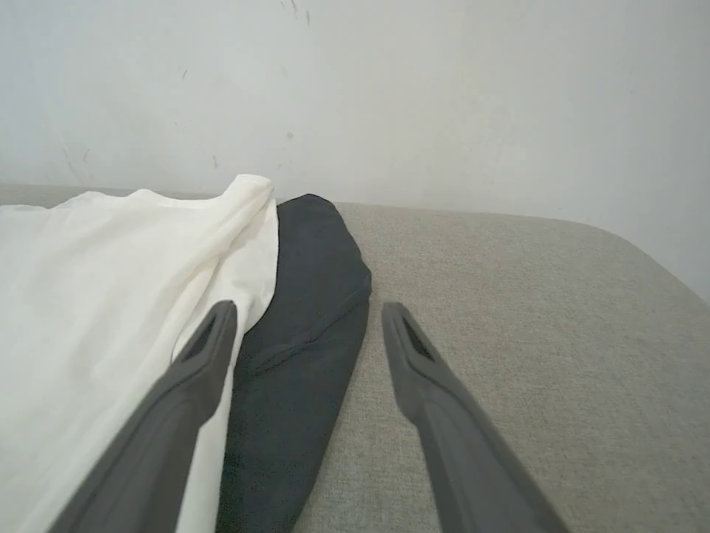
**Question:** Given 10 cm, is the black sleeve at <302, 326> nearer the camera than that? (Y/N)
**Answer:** N.

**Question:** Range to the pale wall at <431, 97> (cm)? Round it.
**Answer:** 52

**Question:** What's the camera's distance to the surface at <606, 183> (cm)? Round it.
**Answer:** 59

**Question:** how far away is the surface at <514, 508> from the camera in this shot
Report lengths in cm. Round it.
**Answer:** 6

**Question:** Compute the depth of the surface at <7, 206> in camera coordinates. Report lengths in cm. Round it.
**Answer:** 33

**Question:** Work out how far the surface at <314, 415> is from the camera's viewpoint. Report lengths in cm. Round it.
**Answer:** 18

